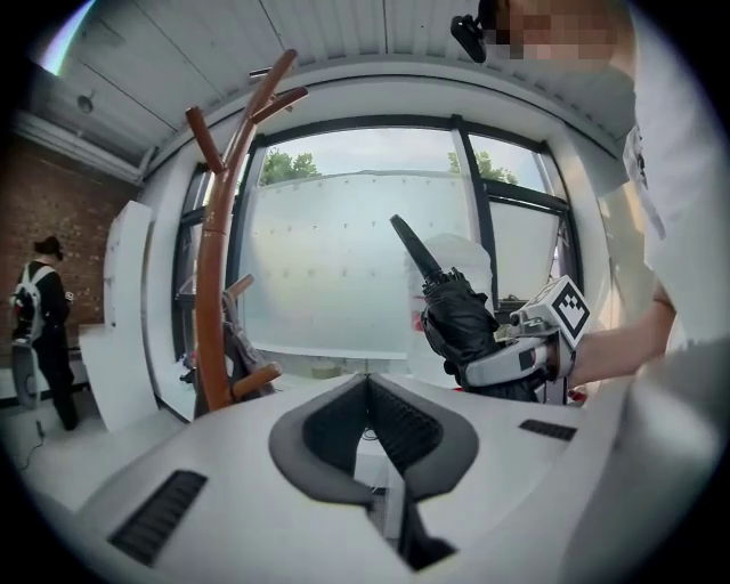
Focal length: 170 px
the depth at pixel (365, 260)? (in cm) The depth is 104.1 cm.
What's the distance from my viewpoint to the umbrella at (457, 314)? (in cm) About 18.9 cm.
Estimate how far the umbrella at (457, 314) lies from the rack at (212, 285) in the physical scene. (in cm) 28.3 cm
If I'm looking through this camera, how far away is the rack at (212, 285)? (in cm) I'd estimate 15.2 cm.
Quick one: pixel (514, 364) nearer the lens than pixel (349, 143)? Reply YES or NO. YES
